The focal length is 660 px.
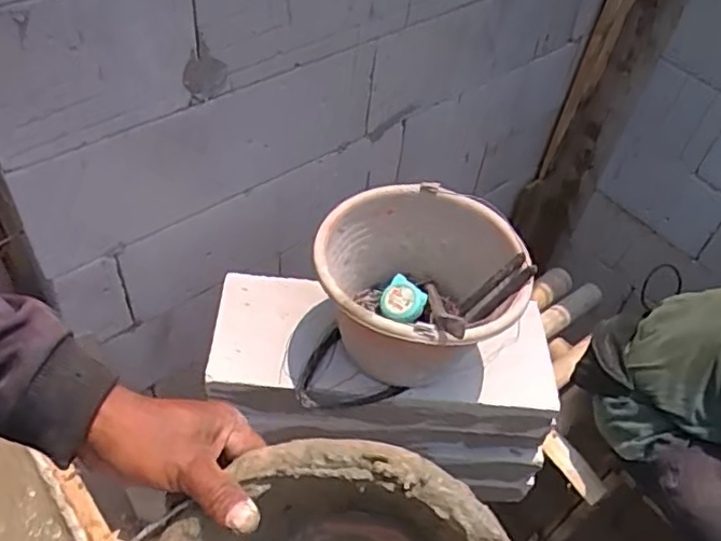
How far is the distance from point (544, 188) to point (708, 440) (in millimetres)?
960

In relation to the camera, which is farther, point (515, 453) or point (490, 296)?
point (515, 453)

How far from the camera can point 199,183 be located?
1.06 meters

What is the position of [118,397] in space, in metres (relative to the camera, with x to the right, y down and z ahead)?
(-0.149, 0.078, 0.407)

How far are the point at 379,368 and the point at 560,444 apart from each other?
1.964 ft

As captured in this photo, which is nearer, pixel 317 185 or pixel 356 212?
pixel 356 212

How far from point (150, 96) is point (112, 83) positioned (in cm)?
5.8

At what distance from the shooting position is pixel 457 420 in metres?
1.03

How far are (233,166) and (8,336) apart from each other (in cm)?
73.2

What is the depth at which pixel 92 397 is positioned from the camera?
1.308 feet

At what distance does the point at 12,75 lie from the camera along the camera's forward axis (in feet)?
2.49

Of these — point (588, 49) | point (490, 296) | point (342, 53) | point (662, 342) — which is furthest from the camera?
point (588, 49)

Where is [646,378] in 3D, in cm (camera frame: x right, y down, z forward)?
(53.1, 20.1, 123.5)

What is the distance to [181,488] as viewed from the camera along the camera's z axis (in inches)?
15.91

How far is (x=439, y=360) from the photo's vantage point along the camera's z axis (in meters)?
1.00

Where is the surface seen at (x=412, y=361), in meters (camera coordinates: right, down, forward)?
(0.078, 0.137, 1.001)

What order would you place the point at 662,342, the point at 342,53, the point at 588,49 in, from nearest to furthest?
the point at 342,53 < the point at 662,342 < the point at 588,49

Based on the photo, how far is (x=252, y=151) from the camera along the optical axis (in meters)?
1.09

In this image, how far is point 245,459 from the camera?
431 millimetres

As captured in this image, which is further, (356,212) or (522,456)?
(522,456)

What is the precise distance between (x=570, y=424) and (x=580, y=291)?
0.35 meters

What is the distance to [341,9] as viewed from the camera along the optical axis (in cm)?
106.4

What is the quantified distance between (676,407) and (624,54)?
962mm
